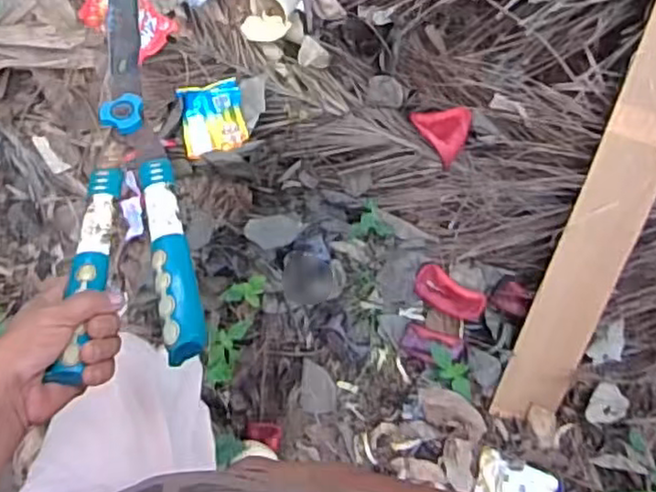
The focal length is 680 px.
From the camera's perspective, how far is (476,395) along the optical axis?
1.42 m

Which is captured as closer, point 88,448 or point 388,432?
point 88,448

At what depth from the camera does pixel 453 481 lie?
137.6 centimetres

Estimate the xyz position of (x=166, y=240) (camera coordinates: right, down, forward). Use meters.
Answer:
(-0.133, -0.005, 0.551)

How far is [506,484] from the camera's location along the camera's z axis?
4.578 ft

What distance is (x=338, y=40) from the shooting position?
1458mm

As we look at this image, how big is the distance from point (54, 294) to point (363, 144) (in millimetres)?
955

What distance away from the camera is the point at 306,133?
1384mm

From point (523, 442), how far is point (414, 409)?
22.6 cm

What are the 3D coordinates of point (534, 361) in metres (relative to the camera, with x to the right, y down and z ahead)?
(0.398, 0.219, 1.387)

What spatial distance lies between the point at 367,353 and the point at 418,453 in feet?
0.68

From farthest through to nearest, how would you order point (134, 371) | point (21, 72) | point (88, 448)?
point (21, 72), point (134, 371), point (88, 448)

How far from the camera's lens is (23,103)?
134.4 centimetres

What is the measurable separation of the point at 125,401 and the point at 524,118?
3.297 feet

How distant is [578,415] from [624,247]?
0.35 metres

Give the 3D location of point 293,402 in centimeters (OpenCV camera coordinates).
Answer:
(-7.0, 29.8, 134.5)

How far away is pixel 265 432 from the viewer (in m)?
1.32

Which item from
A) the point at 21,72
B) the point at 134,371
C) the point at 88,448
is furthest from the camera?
the point at 21,72

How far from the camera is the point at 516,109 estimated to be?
4.578ft

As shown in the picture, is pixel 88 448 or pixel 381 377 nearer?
pixel 88 448

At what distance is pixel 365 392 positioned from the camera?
1374 mm

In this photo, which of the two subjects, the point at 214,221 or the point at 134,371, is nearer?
the point at 134,371

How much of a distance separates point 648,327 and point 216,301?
896 millimetres
